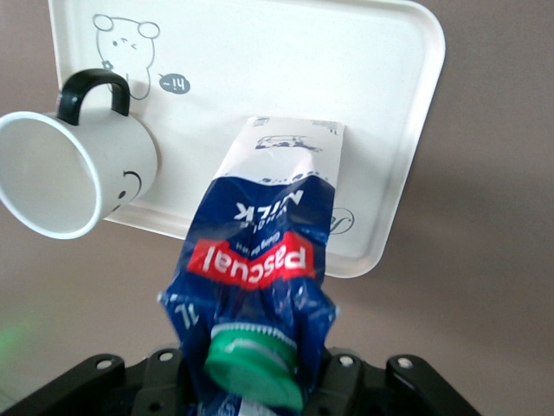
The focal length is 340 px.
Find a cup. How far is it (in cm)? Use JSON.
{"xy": [74, 165], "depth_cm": 28.6}
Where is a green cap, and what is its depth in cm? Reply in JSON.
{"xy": [251, 361], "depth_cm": 10.2}
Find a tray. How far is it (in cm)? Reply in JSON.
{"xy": [206, 64], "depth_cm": 26.8}
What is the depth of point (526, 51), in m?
0.222
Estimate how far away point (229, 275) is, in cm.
12.5
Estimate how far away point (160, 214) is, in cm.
33.3
